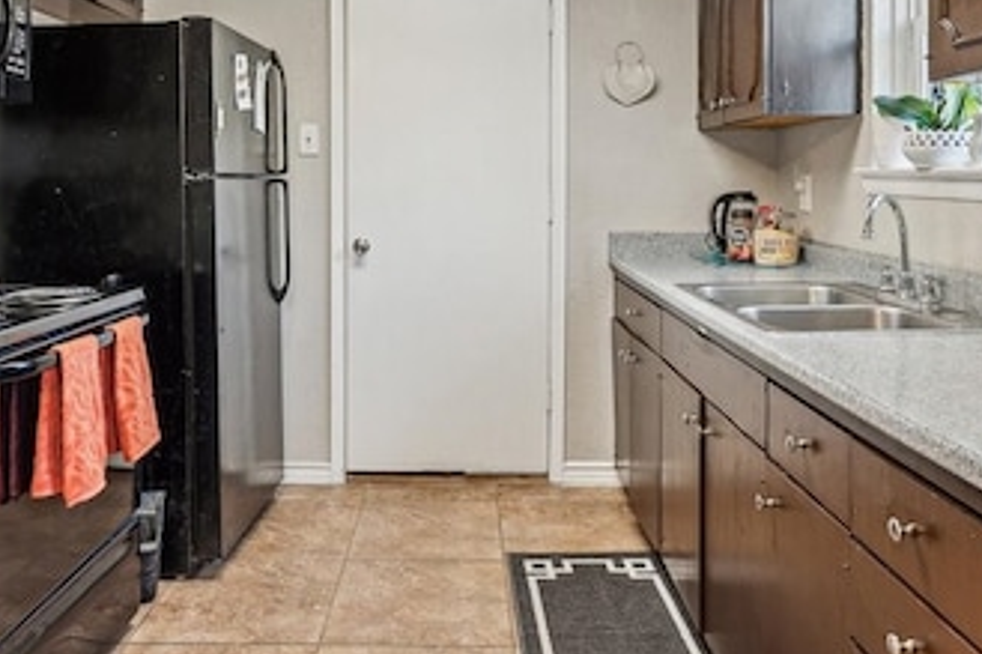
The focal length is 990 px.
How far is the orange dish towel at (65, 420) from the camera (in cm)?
211.5
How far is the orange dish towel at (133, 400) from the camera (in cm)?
247.3
